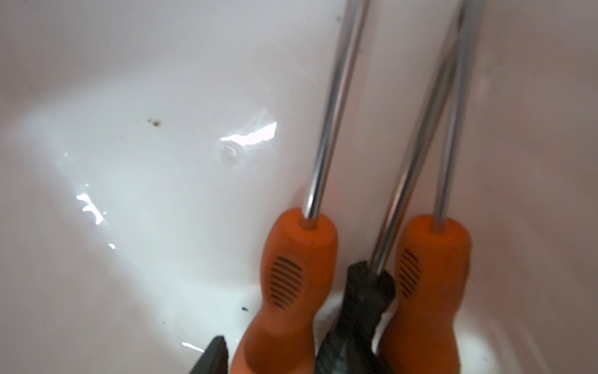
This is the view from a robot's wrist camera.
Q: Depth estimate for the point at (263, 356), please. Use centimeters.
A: ~9.1 cm.
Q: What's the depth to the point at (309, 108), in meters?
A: ~0.076 m.
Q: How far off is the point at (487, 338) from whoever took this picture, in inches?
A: ~4.1 in.
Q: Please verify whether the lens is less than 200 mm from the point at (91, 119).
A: Yes.
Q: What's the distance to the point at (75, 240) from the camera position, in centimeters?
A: ~9.3 cm.
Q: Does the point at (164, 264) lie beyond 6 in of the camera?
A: No.
